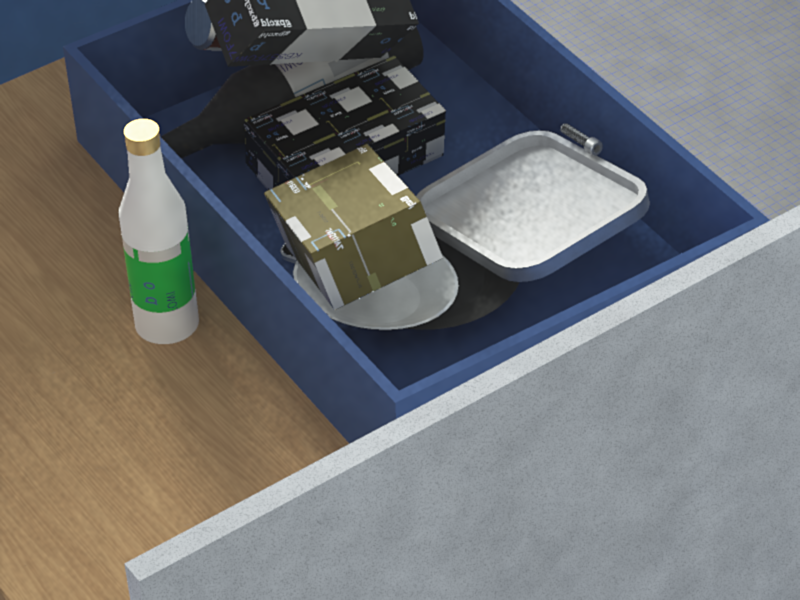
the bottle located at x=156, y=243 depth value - 2.27 meters
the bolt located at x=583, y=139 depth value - 2.42 meters
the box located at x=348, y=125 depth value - 2.48 meters
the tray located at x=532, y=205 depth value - 2.40 meters
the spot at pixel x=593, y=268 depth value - 2.41 meters
